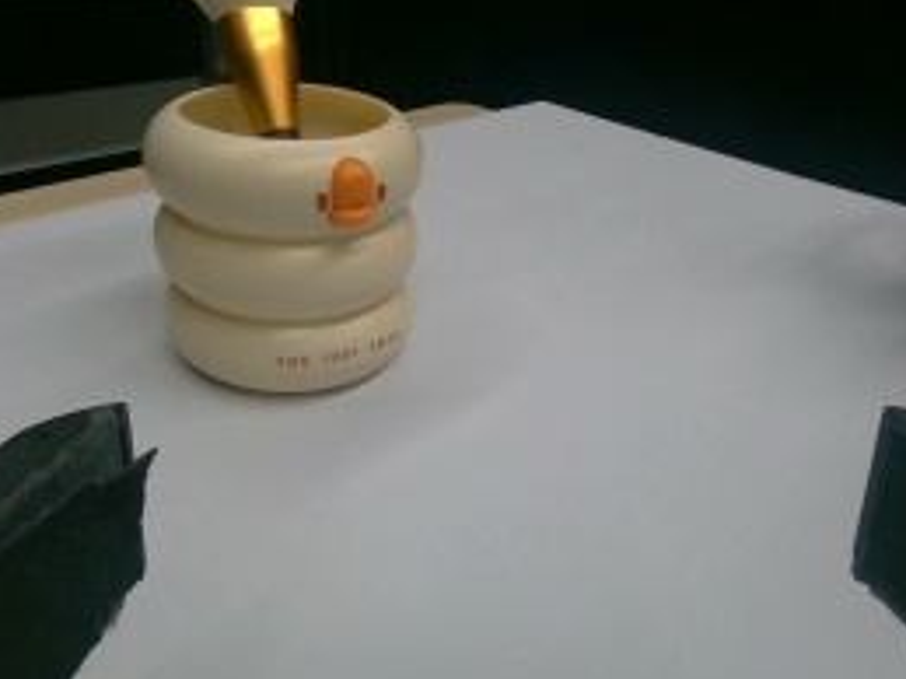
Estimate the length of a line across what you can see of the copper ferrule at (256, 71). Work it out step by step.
Real size ≈ 2.4 cm
Edge pixels: (231, 73), (294, 70)
Apparent size = √((294 − 231)² + (73 − 70)²) = 63 px
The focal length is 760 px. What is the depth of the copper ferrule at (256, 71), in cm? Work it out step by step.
Distance = focal length × real size ÷ apparent size = 760 × 2.4 ÷ 63 = 29.0 cm
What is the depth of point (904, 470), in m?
0.085
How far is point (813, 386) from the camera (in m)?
0.348
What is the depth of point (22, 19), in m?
1.601
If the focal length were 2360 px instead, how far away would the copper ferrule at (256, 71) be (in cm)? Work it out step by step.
Distance = focal length × real size ÷ apparent size = 2360 × 2.4 ÷ 63 = 89.9 cm
